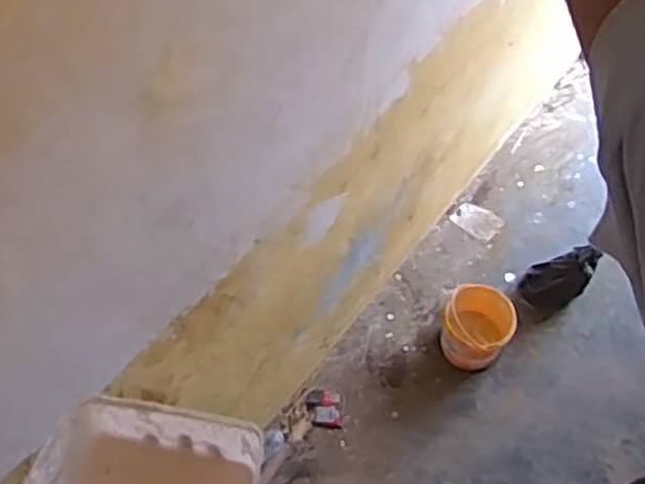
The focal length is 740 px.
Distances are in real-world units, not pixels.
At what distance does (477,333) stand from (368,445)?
0.355 m

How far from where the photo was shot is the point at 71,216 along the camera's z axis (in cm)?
72.7

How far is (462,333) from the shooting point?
1.635 meters

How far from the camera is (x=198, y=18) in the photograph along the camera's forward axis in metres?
0.731

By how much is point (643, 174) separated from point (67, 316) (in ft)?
2.324

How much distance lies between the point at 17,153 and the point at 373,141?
750 mm

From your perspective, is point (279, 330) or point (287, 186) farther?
point (279, 330)

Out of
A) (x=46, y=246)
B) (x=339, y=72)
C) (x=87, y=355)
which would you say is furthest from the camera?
(x=339, y=72)

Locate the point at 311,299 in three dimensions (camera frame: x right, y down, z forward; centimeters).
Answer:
(-2.3, 11.5, 148.5)

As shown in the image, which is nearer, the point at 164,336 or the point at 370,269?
the point at 164,336

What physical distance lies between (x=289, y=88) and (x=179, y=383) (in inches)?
19.73

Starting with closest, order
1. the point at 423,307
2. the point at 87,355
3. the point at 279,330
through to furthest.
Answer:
the point at 87,355
the point at 279,330
the point at 423,307

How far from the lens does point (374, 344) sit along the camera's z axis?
70.95 inches

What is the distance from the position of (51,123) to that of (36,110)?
0.024 metres

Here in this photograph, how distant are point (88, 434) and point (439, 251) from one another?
4.695 ft

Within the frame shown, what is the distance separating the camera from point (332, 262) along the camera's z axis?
1.463 m

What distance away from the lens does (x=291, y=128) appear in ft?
3.321

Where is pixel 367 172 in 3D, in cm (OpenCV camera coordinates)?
(8.1, -12.7, 134.8)

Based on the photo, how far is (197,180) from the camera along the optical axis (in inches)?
35.16

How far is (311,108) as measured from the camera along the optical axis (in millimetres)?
1027

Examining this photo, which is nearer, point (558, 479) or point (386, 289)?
point (558, 479)

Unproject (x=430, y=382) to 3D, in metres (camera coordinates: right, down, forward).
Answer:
(0.255, 0.332, 1.754)

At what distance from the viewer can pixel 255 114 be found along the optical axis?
3.009 feet
